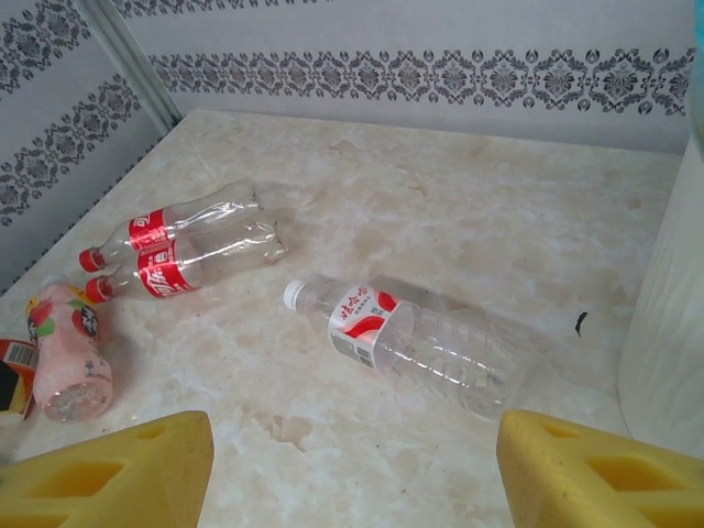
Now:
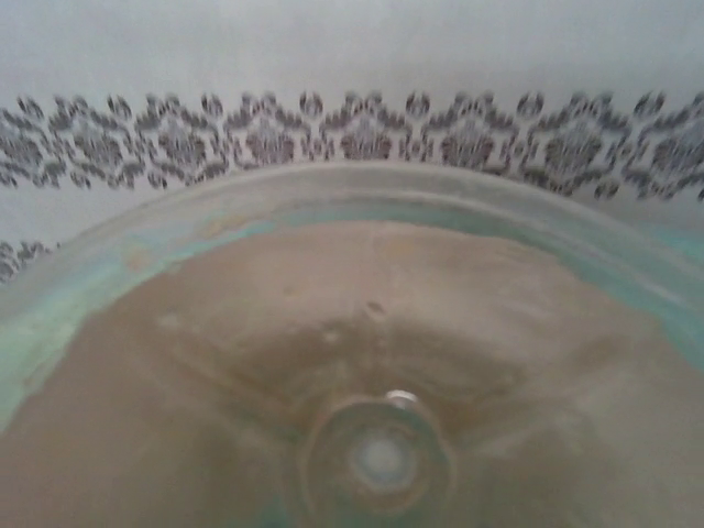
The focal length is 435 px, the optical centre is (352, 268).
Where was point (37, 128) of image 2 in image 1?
out of view
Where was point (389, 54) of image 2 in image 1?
out of view
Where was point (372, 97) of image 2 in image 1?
out of view
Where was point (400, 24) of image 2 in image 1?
out of view
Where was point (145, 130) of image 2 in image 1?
out of view
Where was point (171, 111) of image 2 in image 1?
out of view
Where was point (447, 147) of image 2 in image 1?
out of view
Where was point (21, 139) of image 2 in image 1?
out of view
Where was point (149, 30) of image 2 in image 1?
out of view
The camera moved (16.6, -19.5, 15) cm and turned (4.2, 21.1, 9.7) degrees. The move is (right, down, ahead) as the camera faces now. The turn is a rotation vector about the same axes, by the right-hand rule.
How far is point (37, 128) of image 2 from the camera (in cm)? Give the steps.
Match in image 1: out of view, so can't triangulate
Estimated depth ≈ 27.7 cm
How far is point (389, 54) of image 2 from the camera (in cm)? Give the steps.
Match in image 1: out of view, so can't triangulate
Estimated depth ≈ 21.8 cm
